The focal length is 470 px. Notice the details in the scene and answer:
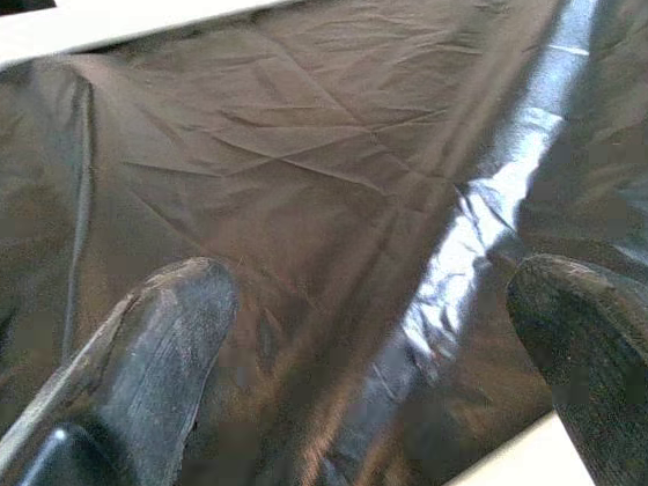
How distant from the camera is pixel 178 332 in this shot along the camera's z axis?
0.245ft

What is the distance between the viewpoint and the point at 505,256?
0.602ft

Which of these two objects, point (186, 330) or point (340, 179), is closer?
point (186, 330)

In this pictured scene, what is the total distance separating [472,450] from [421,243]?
0.252ft

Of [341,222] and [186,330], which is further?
[341,222]

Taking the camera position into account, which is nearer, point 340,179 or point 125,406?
point 125,406

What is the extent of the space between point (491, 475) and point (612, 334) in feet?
0.314

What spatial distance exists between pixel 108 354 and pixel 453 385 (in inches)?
5.04

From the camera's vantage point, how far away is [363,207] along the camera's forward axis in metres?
0.206

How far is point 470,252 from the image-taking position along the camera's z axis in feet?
0.598

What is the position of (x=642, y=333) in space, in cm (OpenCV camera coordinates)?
(4.5, 1.3, 6.4)

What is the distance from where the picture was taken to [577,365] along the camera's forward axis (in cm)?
7.8

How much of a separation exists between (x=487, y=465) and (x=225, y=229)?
0.131 meters

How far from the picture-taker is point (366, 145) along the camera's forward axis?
0.751ft

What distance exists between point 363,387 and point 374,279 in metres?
0.042

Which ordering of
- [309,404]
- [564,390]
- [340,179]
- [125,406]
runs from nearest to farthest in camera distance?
[125,406] < [564,390] < [309,404] < [340,179]

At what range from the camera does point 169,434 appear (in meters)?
0.072

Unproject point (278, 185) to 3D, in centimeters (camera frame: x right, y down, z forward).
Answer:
(-2.1, -2.6, 21.6)

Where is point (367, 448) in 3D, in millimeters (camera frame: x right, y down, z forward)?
(14, 67, 150)

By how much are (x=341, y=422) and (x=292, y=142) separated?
136 mm

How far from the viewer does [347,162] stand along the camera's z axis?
8.80 inches

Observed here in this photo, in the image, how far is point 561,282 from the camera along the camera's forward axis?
8.3cm

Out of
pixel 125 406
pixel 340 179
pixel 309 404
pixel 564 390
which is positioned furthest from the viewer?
pixel 340 179
